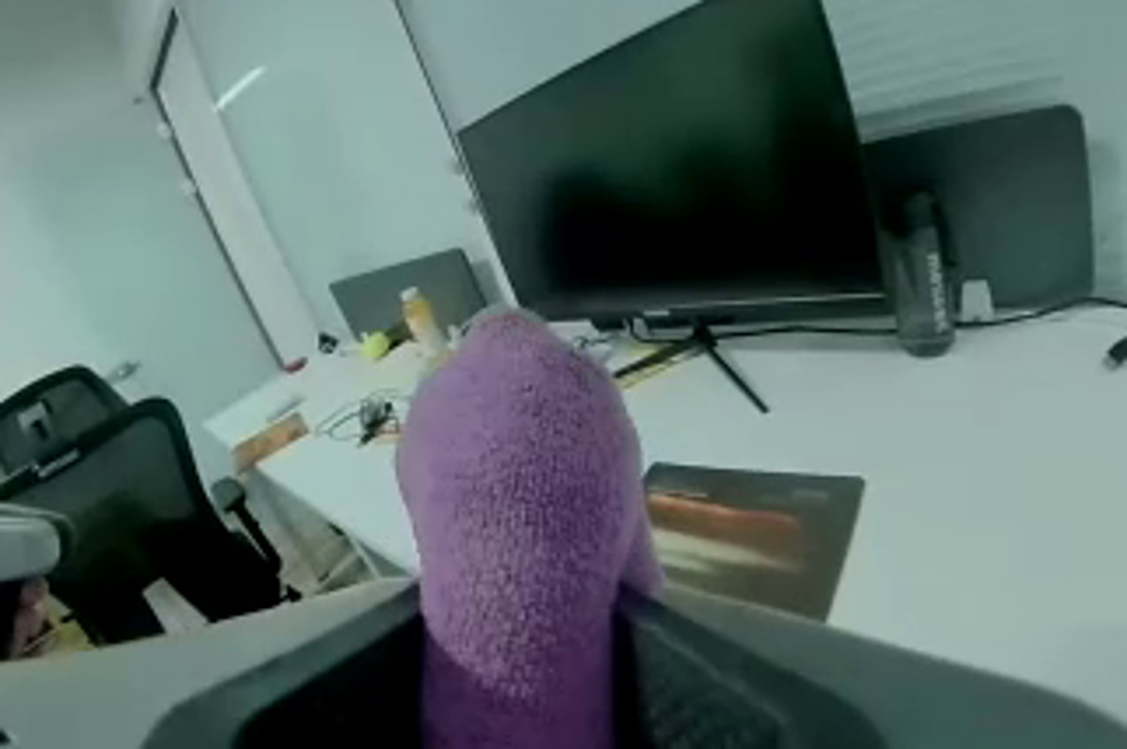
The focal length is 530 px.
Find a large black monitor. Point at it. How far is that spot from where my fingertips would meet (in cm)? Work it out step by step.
Where the fingertips would meet: at (495, 579), depth ≈ 10.7 cm
Large black monitor: at (684, 176), depth ≈ 61.0 cm
Ahead = object depth - fingertip depth = 61.0 - 10.7 = 50.3 cm
Right of the fingertips ≈ 19.5 cm
Down from the fingertips ≈ -23.9 cm
Distance = sqrt(ahead^2 + right^2 + down^2) = sqrt(50.3^2 + 19.5^2 + (-23.9)^2) = 59.0 cm
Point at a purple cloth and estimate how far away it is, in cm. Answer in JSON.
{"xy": [519, 456], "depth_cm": 8.8}
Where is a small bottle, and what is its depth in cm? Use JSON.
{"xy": [428, 334], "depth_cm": 126.4}
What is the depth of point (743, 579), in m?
0.40
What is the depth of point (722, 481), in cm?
52.3
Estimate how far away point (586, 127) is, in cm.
68.0
